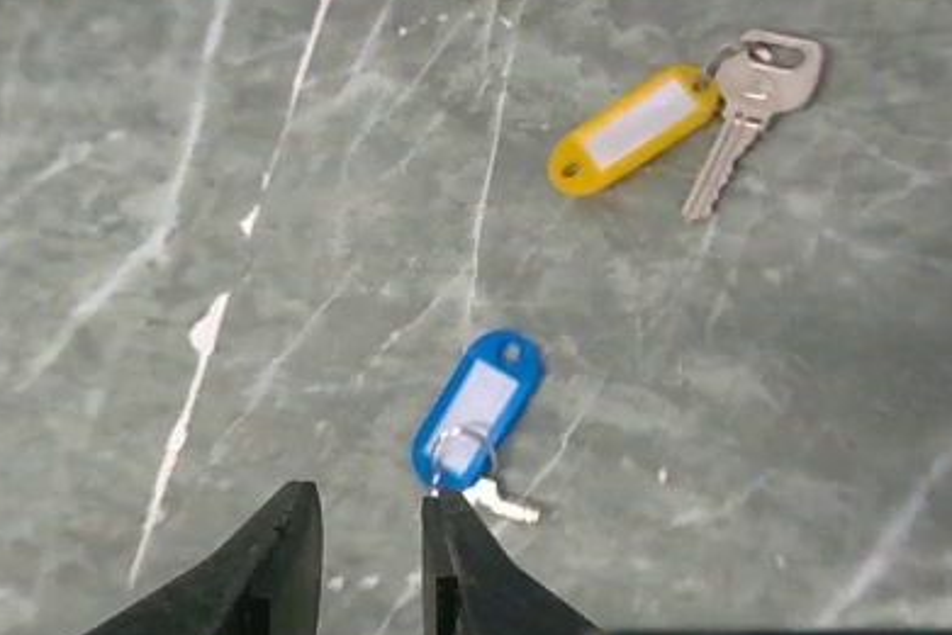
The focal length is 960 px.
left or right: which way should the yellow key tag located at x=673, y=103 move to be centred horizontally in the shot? left
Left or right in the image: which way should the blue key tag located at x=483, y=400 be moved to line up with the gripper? left
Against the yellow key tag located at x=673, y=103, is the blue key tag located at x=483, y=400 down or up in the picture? down
